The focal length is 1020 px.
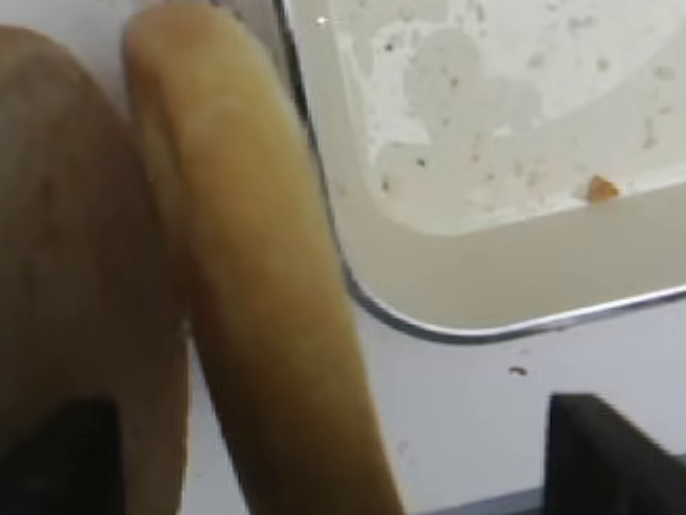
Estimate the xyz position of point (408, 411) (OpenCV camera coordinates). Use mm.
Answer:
(14, 33, 223)

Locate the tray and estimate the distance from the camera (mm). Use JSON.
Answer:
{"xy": [659, 252], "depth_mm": 193}

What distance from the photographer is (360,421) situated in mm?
117

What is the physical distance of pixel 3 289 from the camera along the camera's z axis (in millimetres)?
107

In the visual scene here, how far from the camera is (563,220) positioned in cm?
20.2

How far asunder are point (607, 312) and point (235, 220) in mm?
96

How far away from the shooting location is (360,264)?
7.19 inches

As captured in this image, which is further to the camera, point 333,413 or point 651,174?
point 651,174

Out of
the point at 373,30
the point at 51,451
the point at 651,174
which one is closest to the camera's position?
the point at 51,451

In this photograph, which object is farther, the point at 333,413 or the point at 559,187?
the point at 559,187

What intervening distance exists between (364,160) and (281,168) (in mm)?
77

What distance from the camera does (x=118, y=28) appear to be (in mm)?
176

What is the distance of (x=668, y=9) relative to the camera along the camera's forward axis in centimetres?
18.8

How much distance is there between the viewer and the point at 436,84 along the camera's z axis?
188 mm

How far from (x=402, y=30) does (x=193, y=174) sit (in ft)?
0.264

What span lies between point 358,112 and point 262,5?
2.6cm

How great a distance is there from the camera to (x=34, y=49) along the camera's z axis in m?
0.117

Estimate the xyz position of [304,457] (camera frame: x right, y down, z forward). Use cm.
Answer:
(-0.4, 2.2, 11.5)
